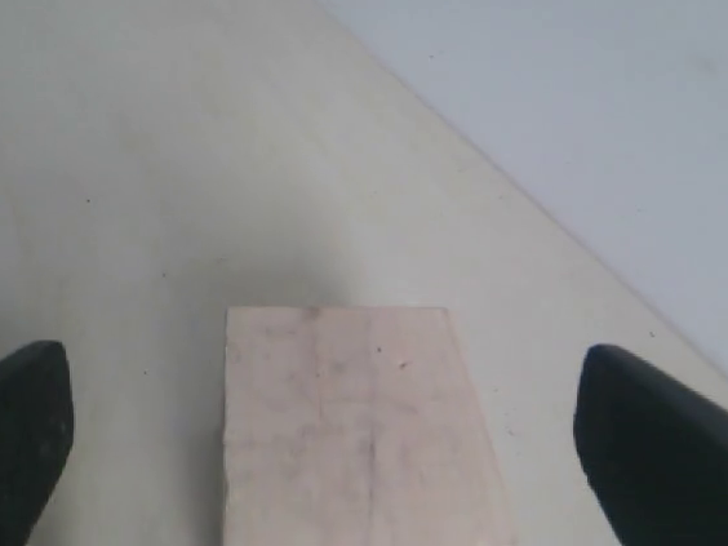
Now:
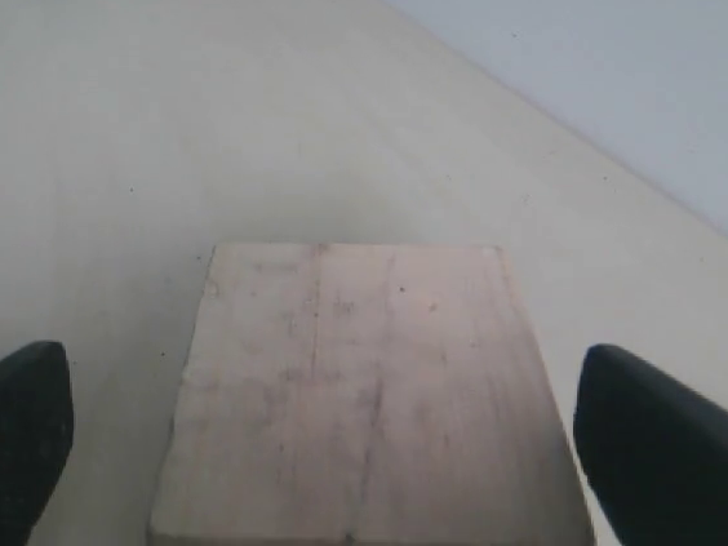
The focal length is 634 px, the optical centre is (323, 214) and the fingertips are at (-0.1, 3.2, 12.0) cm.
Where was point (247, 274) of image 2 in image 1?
[258, 338]
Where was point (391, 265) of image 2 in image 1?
[368, 327]
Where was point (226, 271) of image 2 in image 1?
[242, 336]
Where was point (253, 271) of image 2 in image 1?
[263, 335]
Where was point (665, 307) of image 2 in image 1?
[552, 318]
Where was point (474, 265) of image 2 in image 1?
[428, 326]
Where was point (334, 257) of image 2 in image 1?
[325, 321]
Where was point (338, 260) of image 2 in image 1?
[328, 323]
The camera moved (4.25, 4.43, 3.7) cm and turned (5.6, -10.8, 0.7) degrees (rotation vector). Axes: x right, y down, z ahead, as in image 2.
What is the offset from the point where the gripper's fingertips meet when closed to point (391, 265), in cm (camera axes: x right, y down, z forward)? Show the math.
In image 1: (368, 327)
Lens distortion: small
Corrected for the turn = (368, 327) rotated by (-5.6, 10.8, -0.7) degrees = (496, 396)
Disparity in y = 396 - 265 = 131 px
Pixels from centre = 396 - 214 = 182 px
Depth = (focal length * move down - pixels from centre * move ahead) / disparity = (634 * 4.43 - 182 * 3.7) / 131 = (2808.62 - 673.4) / 131 = 2135.22 / 131 = 16.3 cm
Right of the camera = (x - centre x) * depth / focal length = (391 - 323) * 16.3 / 634 = 1.7 cm
Down from the camera = (y - centre y) * depth / focal length = (265 - 214) * 16.3 / 634 = 1.3 cm
From the fingertips = (right, down, depth) - fingertips = (1.7, 1.3, 16.3) - (-0.1, 3.2, 12.0) = (1.8, -1.9, 4.3) cm
Is that point where the fingertips would close? no
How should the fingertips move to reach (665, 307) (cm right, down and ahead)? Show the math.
In image 1: (552, 318)
Lens distortion: small
Corrected for the turn = (552, 318) rotated by (-5.6, 10.8, -0.7) degrees = (708, 392)
Disparity in y = 392 - 307 = 85 px
Pixels from centre = 392 - 214 = 178 px
Depth = (focal length * move down - pixels from centre * move ahead) / disparity = (634 * 4.43 - 178 * 3.7) / 85 = (2808.62 - 658.6) / 85 = 2150.02 / 85 = 25.3 cm
Right of the camera = (x - centre x) * depth / focal length = (665 - 323) * 25.3 / 634 = 13.6 cm
Down from the camera = (y - centre y) * depth / focal length = (307 - 214) * 25.3 / 634 = 3.7 cm
From the fingertips = (right, down, depth) - fingertips = (13.6, 3.7, 25.3) - (-0.1, 3.2, 12.0) = (13.7, 0.5, 13.3) cm
Is that point where the fingertips would close? no
